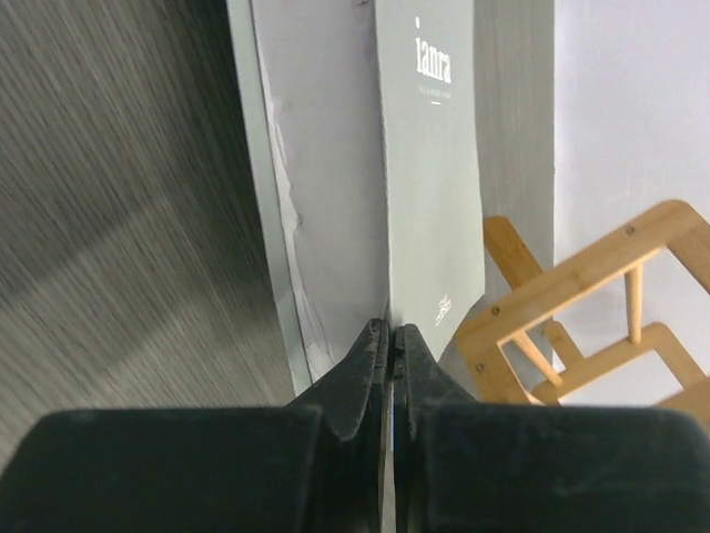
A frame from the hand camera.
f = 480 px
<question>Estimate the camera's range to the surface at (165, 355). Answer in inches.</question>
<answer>7.1 inches.</answer>
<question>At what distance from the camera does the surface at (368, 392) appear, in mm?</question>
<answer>86 millimeters.</answer>
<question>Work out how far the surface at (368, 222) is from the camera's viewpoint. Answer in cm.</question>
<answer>13.2 centimeters.</answer>
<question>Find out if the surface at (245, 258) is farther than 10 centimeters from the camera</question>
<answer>Yep.</answer>
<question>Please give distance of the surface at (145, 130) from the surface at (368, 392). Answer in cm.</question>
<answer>12.2 centimeters.</answer>
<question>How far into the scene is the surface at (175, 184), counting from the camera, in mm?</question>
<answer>173 millimeters.</answer>
